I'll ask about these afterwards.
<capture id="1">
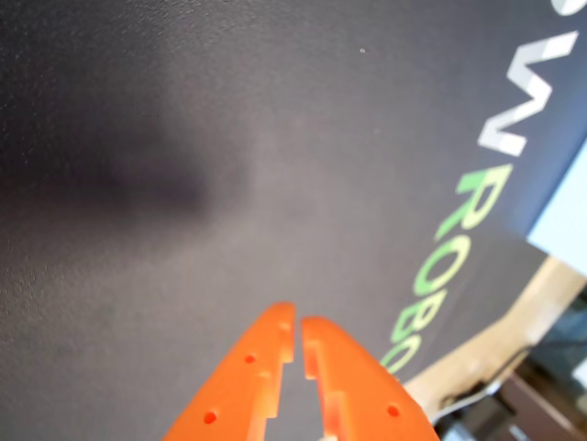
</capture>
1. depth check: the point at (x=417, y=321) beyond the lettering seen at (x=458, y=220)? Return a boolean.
true
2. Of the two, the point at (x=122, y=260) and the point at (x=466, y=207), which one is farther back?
the point at (x=466, y=207)
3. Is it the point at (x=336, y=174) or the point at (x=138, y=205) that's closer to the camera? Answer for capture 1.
the point at (x=138, y=205)
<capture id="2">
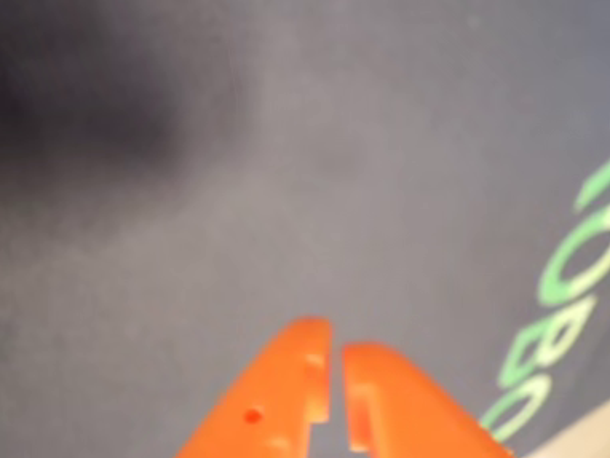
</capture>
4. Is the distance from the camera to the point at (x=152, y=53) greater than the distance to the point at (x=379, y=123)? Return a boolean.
false
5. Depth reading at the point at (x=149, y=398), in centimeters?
18.2 centimeters
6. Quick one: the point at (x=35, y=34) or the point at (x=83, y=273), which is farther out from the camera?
the point at (x=83, y=273)
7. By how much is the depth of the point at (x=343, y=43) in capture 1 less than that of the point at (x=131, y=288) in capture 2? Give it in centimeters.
2.4 centimeters
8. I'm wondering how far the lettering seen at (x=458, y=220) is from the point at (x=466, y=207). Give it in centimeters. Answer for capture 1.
1.8 centimeters
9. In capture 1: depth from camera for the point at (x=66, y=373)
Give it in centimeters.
13.2 centimeters
